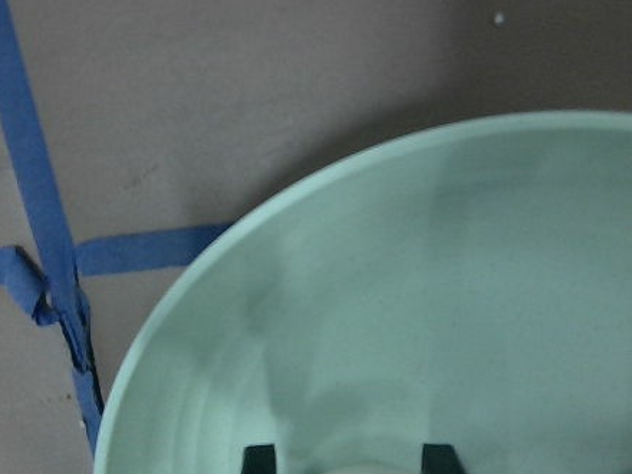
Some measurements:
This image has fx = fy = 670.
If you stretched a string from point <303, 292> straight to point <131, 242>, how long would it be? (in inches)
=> About 1.8 inches.
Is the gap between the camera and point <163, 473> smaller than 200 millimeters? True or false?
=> True.
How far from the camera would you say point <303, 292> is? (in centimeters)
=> About 15.4 centimeters.
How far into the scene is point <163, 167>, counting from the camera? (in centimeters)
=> About 15.9 centimeters.
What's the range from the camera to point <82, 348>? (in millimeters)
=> About 175 millimeters.
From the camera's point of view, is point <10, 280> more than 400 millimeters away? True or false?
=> False.
